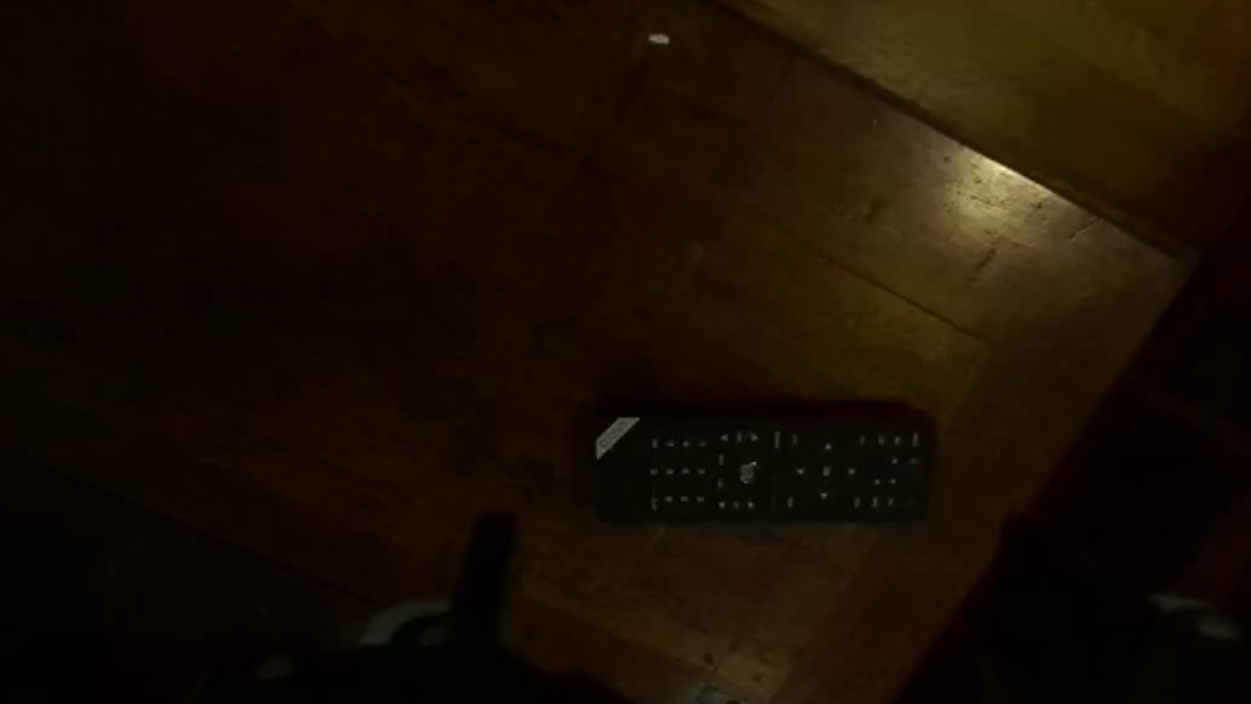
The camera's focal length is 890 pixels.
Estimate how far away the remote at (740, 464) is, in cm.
41.8
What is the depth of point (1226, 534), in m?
0.867
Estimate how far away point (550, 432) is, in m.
0.442
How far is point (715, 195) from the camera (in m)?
0.404
